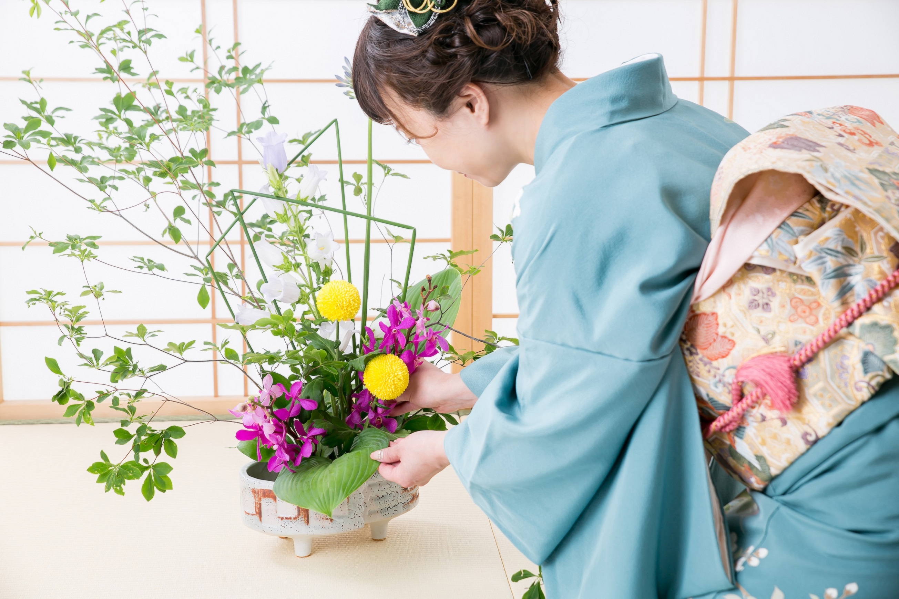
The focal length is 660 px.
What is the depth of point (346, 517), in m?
1.167
